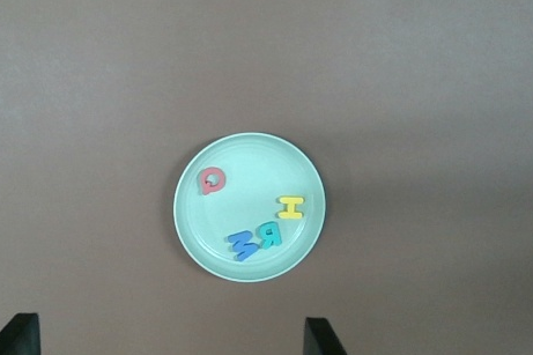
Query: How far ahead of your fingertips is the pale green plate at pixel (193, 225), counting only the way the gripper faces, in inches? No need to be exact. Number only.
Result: 17
